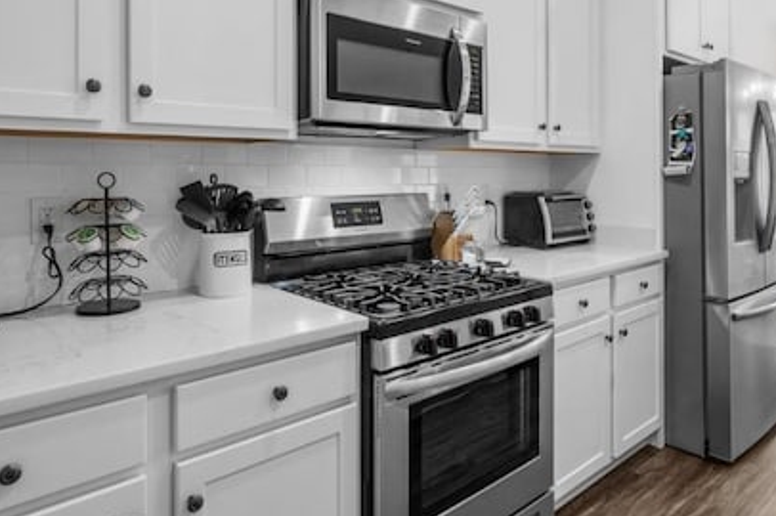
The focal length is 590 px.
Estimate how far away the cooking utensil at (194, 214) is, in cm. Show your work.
Endpoints: (176, 207), (216, 226)
Real span ≈ 14.0 cm
Apparent span = √((216 − 176)² + (226 − 207)²) = 44 px
Distance from the camera = focal length × real span ÷ apparent span = 590 × 14.0 ÷ 44 = 187.7 cm
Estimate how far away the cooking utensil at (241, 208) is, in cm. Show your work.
Endpoints: (241, 191), (241, 231)
Real span ≈ 12.9 cm
Apparent span = 231 − 191 = 40 px
Distance from the camera = focal length × real span ÷ apparent span = 590 × 12.9 ÷ 40 = 190.3 cm
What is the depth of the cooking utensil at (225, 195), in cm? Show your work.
Endpoints: (217, 173), (217, 211)
Real span ≈ 12.0 cm
Apparent span = 211 − 173 = 38 px
Distance from the camera = focal length × real span ÷ apparent span = 590 × 12.0 ÷ 38 = 186.3 cm
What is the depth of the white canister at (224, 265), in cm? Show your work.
Endpoints: (224, 232), (224, 298)
Real span ≈ 20.4 cm
Apparent span = 298 − 232 = 66 px
Distance from the camera = focal length × real span ÷ apparent span = 590 × 20.4 ÷ 66 = 182.4 cm
